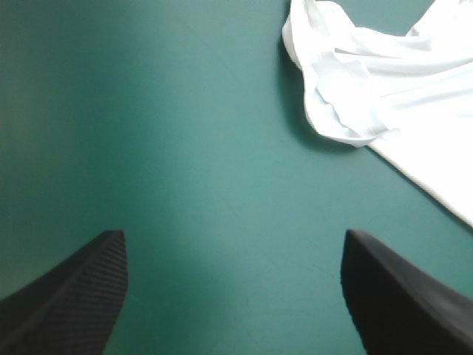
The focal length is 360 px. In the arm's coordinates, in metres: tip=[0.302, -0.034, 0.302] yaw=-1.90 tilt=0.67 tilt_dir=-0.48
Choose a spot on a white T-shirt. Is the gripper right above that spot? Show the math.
White T-shirt: at (395, 94)
Going straight down, the gripper lands at: (208, 267)
Error right in the image: about 0.205 m
Error up in the image: about 0.178 m
Image right, in the arm's axes = (cos(yaw), sin(yaw)) = (cos(-1.90), sin(-1.90)) = (-0.323, -0.946)
Image up, in the arm's axes = (-sin(yaw), cos(yaw)) = (0.946, -0.323)
Move = error right * image right + error up * image up = 0.205 * (-0.323, -0.946) + 0.178 * (0.946, -0.323) = (0.102, -0.251) m
Goal = tip + move = (0.302, -0.034) + (0.102, -0.251) = (0.404, -0.285) m
Distance to move = sqrt(0.102^2 + (-0.251)^2) = 0.271 m
Lined up (within 0.02 m)? 0.271 >= 0.02, so no
